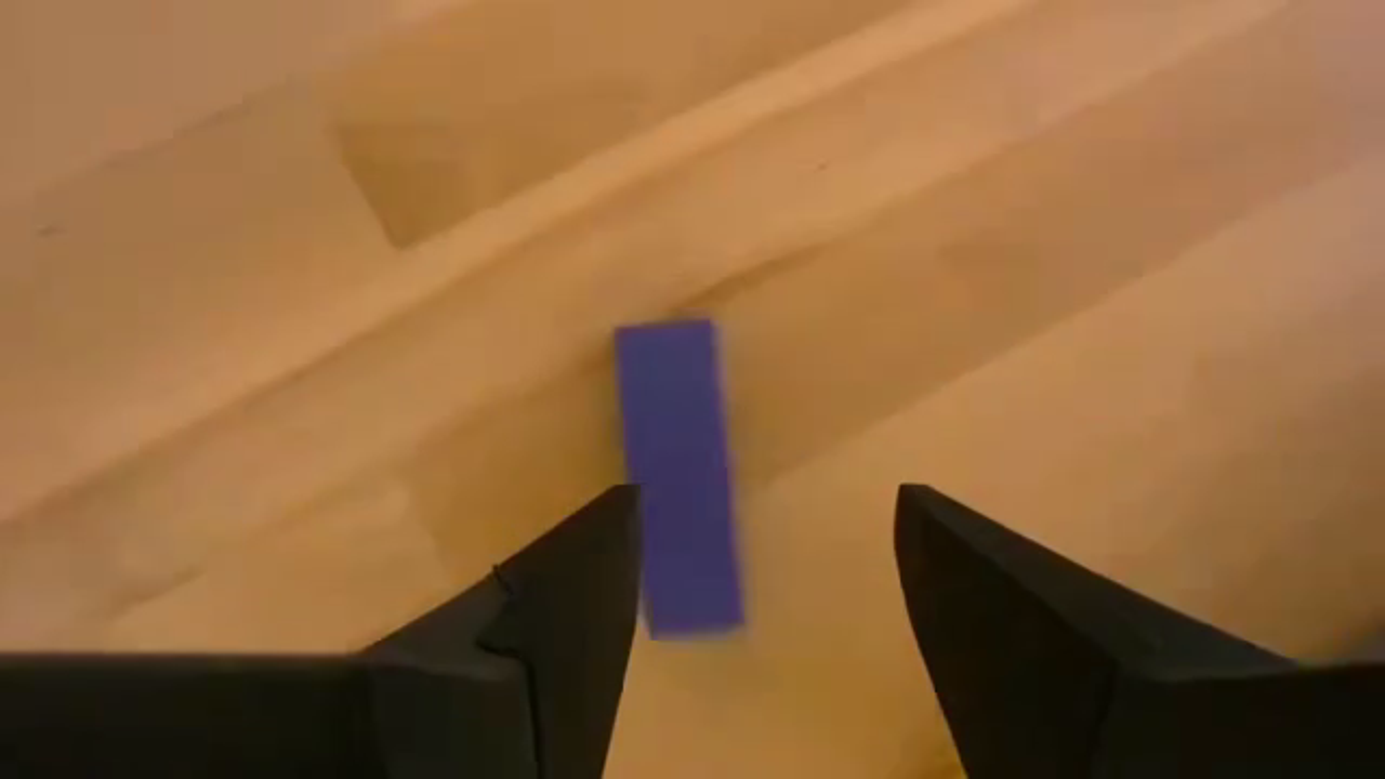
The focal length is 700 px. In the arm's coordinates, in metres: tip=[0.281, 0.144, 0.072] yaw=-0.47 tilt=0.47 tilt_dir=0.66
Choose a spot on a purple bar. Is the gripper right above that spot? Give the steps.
Purple bar: at (676, 477)
Spot straight below the gripper: (679, 489)
Error right in the picture ≈ 0.000 m
Error up in the picture ≈ 0.003 m
Picture right, in the arm's axes = (cos(yaw), sin(yaw)) = (cos(-0.47), sin(-0.47)) = (0.892, -0.453)
Picture up, in the arm's axes = (-sin(yaw), cos(yaw)) = (0.453, 0.892)
Move = error right * picture right + error up * picture up = 0.000 * (0.892, -0.453) + 0.003 * (0.453, 0.892) = (0.001, 0.003) m
Goal = tip + move = (0.281, 0.144) + (0.001, 0.003) = (0.282, 0.147) m
Distance to move = sqrt(0.001^2 + 0.003^2) = 0.003 m
Lined up (within 0.02 m)? 0.003 < 0.02, so yes
